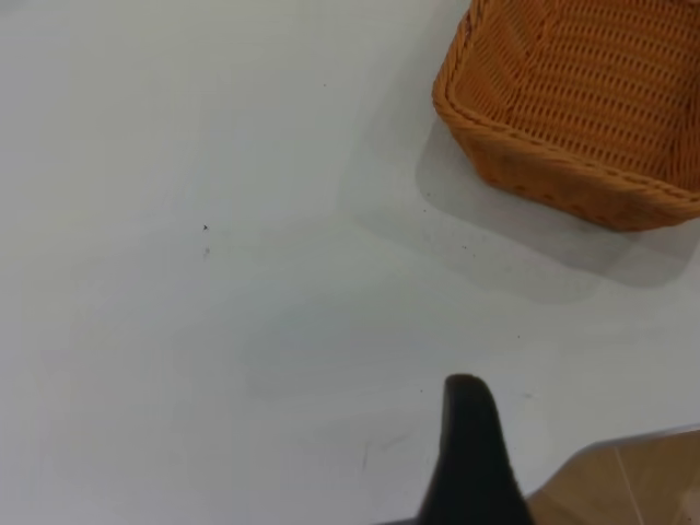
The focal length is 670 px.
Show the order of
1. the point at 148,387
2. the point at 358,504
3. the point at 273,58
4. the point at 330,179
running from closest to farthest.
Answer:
the point at 358,504, the point at 148,387, the point at 330,179, the point at 273,58

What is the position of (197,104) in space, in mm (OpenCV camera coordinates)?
(-132, -137, 556)

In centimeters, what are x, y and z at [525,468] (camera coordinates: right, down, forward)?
(10.2, 12.0, 40.9)

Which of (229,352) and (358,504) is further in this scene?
(229,352)

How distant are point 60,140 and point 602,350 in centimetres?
44.3

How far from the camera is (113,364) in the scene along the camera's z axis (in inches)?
18.09

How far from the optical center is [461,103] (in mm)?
440

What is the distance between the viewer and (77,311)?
18.84 inches

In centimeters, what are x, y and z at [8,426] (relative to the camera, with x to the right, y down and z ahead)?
(-23.0, 10.2, 44.5)

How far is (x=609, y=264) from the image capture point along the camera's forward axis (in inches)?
18.44

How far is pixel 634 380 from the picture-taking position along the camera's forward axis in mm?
431

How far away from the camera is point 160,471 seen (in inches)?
16.69

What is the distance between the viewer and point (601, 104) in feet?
1.688

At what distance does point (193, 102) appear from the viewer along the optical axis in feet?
1.825

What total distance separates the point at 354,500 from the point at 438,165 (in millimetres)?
252

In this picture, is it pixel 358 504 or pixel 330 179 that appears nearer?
pixel 358 504

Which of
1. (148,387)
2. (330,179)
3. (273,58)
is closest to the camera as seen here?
(148,387)

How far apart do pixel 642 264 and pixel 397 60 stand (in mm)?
255

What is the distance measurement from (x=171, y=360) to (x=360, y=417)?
13.6 centimetres

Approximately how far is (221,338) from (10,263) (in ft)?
0.573

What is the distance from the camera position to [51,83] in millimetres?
575

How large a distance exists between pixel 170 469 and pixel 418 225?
0.237 metres
